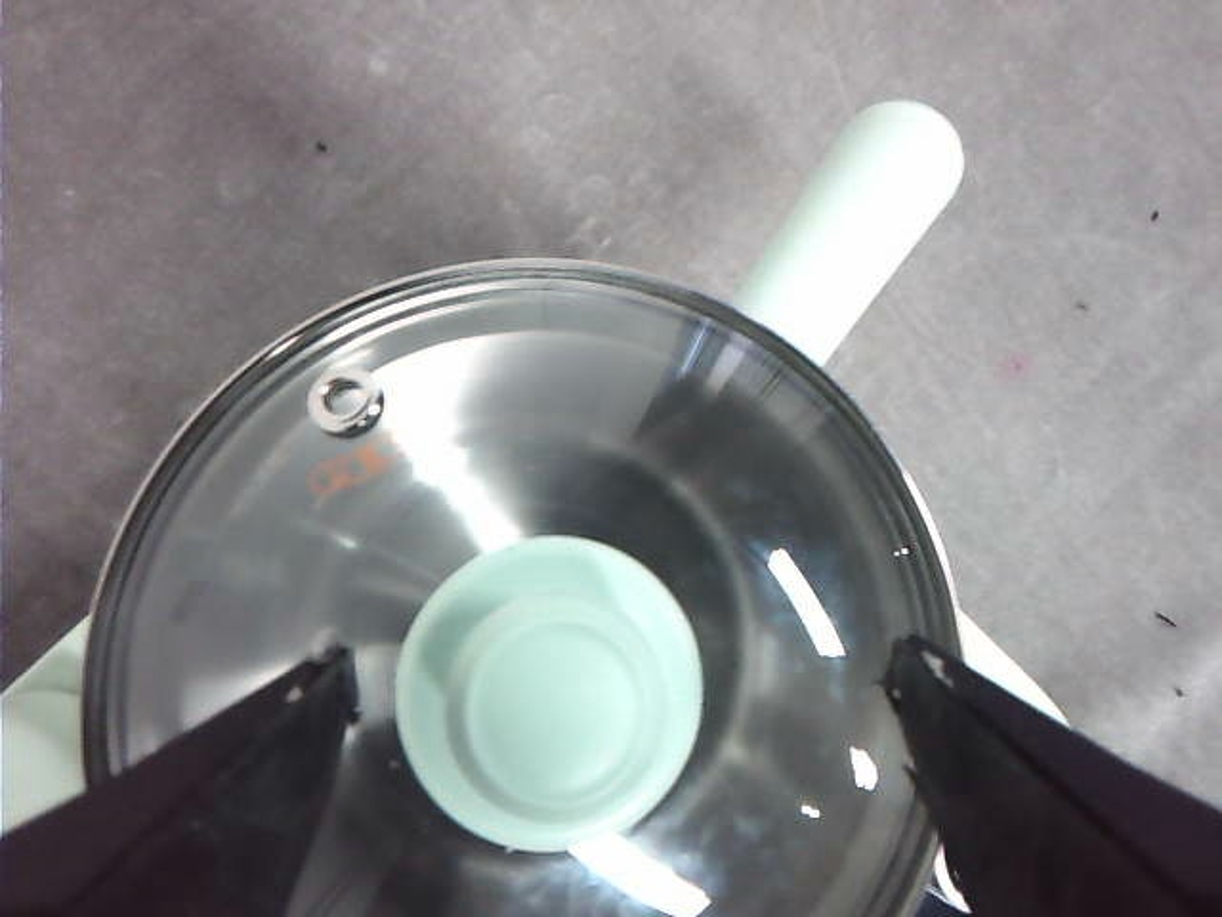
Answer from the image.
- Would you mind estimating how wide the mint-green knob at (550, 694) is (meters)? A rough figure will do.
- 0.05m.
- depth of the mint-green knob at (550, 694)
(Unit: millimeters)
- 116mm.
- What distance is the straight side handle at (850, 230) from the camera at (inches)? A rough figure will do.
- 8in.
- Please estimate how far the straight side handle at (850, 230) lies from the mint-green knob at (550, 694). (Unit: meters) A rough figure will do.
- 0.14m.
